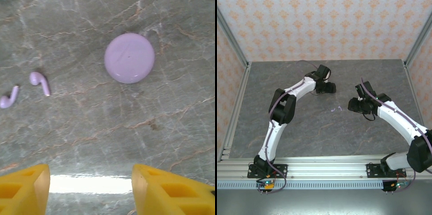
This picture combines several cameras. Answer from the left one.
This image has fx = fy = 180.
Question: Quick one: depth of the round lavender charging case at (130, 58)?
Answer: 170 millimeters

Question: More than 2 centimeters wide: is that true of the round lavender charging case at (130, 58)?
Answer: yes

